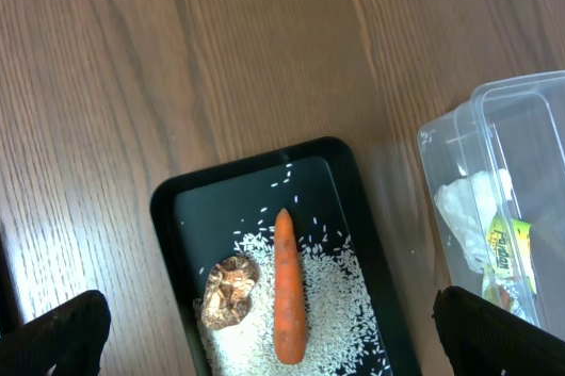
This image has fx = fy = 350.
1. how far do I still have to push forward to be even with the carrot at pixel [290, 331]
a: 143 millimetres
b: 277 millimetres
a
2. How far in the gripper's pointing direction does the shallow black tray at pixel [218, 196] lie beyond the fingertips?
a: 92 millimetres
b: 217 millimetres
c: 141 millimetres
d: 332 millimetres
b
3. What's the left-right separation from the fingertips to the carrot in mm?
right 16 millimetres
4. Could you work out how far sideways the hand has to go to line up with the shallow black tray?
a: left 51 millimetres
b: right 51 millimetres
a
